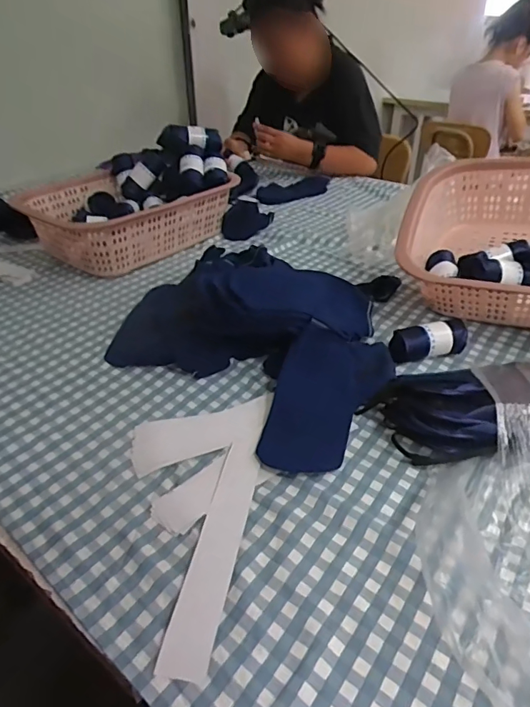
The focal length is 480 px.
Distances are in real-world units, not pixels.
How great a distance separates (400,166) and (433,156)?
713 millimetres

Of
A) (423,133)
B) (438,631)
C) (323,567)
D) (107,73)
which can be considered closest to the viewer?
(438,631)

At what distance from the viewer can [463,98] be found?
7.281ft

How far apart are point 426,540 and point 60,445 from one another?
1.190 feet

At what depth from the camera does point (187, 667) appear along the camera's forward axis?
32.1 centimetres

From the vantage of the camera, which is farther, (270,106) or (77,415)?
(270,106)

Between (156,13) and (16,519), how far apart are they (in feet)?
4.60

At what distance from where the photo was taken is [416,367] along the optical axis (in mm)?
604

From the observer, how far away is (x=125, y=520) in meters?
0.42

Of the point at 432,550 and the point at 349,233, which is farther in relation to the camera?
the point at 349,233

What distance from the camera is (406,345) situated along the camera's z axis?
58.6cm

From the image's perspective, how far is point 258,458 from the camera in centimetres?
47.5

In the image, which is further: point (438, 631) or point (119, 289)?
point (119, 289)

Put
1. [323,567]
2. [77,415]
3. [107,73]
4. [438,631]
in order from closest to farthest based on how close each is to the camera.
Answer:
[438,631] < [323,567] < [77,415] < [107,73]

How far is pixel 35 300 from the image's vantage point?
75.3 cm

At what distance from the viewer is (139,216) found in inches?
30.33

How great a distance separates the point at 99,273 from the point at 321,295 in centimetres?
38.3

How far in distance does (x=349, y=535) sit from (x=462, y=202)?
0.61 meters

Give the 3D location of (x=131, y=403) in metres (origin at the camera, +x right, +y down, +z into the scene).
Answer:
(-0.152, 0.057, 0.552)

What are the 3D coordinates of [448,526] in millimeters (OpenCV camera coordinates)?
(153, 145, 406)

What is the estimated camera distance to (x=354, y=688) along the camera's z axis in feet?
1.03

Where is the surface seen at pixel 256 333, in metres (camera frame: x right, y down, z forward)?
(-0.010, -0.025, 0.586)

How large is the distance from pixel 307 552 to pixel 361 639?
0.07m
